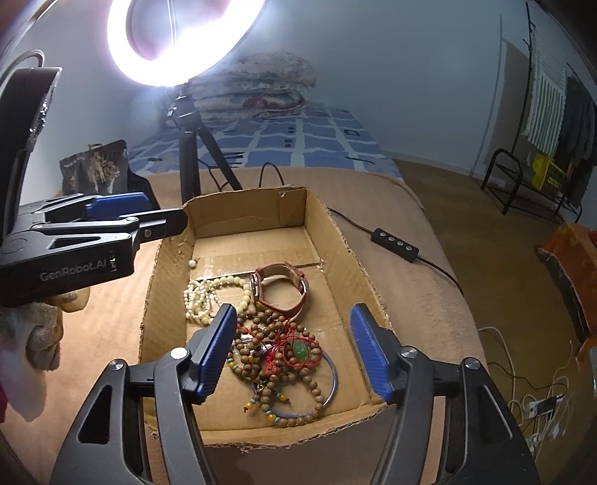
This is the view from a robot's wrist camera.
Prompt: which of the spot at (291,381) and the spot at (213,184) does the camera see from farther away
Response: spot at (213,184)

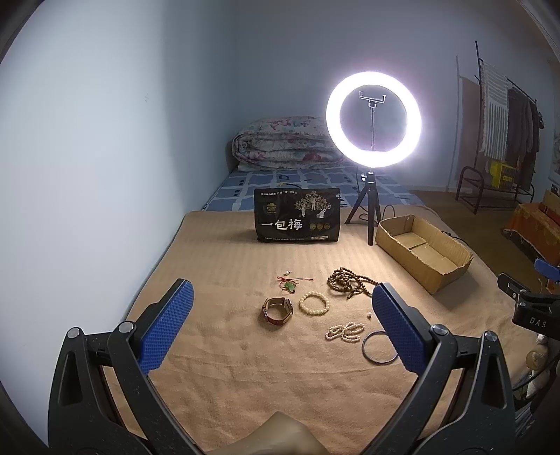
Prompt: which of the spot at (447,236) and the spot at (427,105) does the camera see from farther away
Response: spot at (427,105)

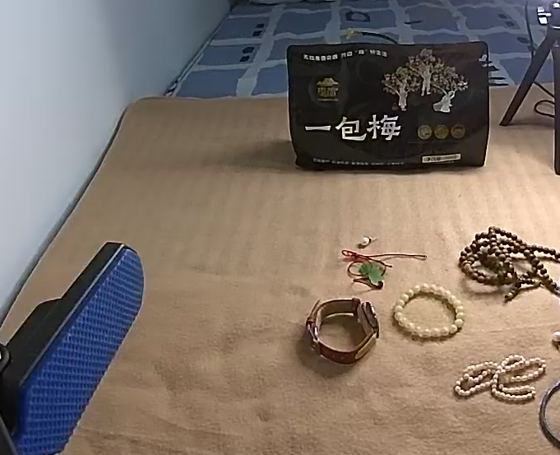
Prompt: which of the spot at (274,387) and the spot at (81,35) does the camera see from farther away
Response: spot at (81,35)

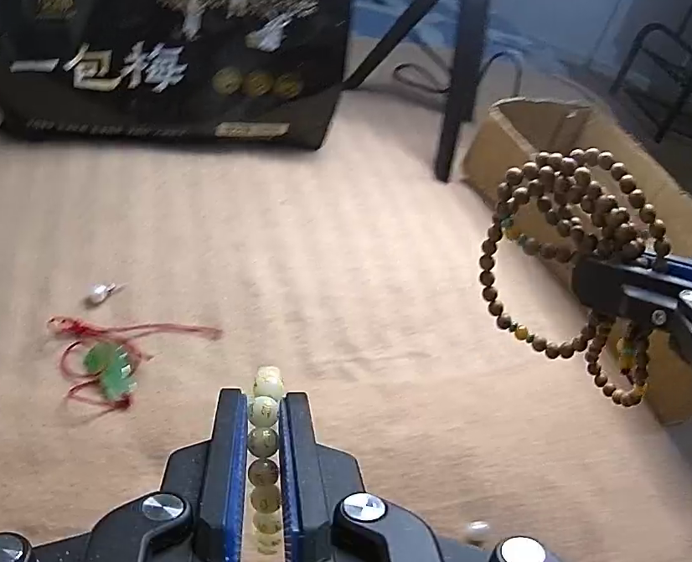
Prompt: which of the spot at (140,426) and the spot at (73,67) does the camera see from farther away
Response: spot at (73,67)

